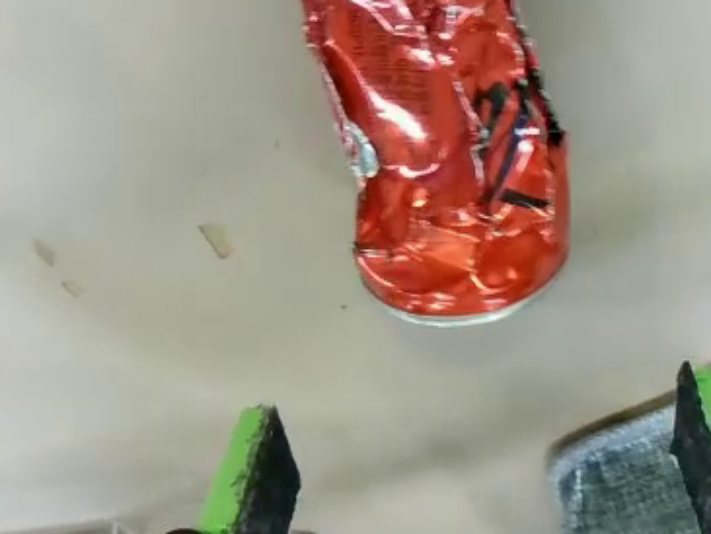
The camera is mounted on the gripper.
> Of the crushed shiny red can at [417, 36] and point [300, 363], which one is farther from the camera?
Point [300, 363].
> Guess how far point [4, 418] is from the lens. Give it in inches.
~10.5 in.
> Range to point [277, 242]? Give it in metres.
~0.204 m.
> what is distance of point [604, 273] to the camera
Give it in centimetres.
~20.0 cm.
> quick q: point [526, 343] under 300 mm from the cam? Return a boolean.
True
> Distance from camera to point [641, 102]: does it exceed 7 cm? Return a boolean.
True
